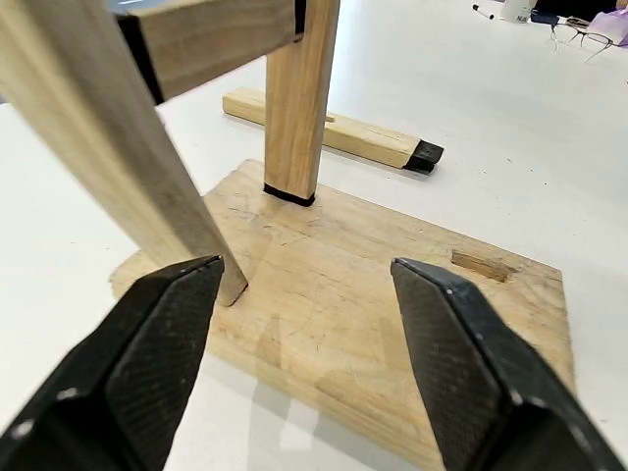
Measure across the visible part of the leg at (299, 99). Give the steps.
True span: about 3.6 cm
Endpoints: (267, 95), (326, 103)
Span in the image = sqrt((326 - 267)^2 + (103 - 95)^2) = 60 px
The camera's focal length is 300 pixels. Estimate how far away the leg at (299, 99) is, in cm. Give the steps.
Depth = focal length * true span / span in the image = 300 * 3.6 / 60 = 18.0 cm
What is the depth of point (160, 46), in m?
0.089
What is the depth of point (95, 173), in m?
0.084
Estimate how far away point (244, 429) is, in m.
0.142
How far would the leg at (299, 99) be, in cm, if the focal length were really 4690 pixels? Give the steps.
Depth = focal length * true span / span in the image = 4690 * 3.6 / 60 = 281.4 cm
